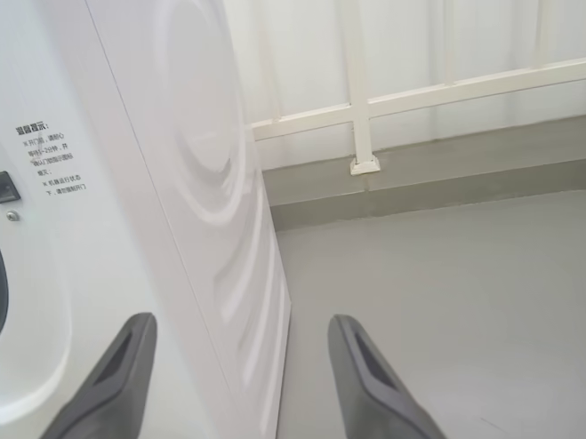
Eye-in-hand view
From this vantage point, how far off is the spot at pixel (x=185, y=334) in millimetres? 348 mm.
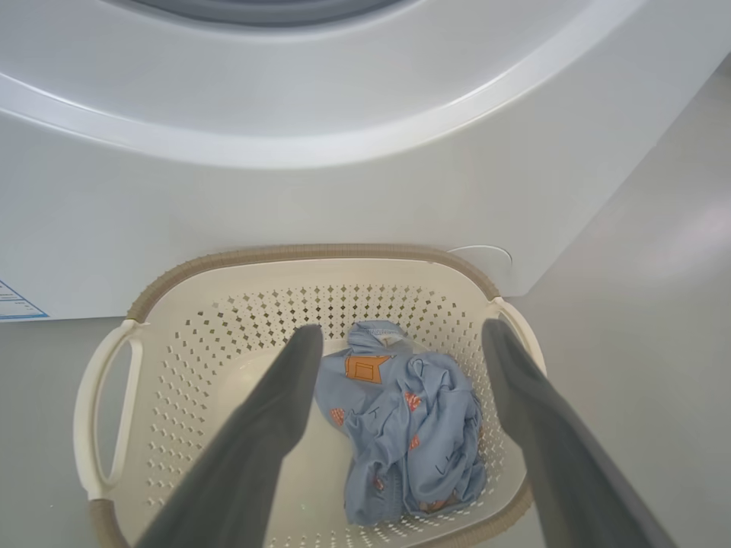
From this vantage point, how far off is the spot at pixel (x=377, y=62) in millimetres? 240 mm.
